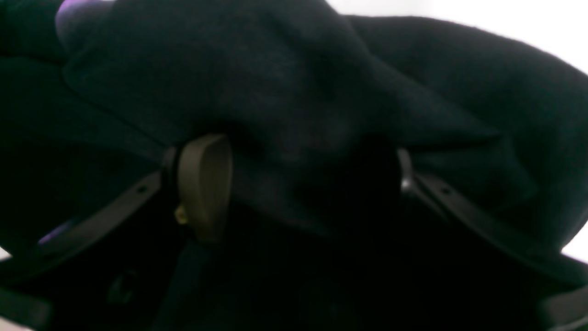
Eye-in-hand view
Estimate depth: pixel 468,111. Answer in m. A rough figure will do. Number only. 0.10
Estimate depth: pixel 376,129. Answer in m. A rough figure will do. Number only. 0.10
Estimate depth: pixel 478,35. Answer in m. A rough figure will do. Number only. 0.09
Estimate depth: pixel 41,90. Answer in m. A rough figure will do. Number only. 0.12
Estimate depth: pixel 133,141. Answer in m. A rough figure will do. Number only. 0.12
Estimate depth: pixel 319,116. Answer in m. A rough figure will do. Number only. 0.11
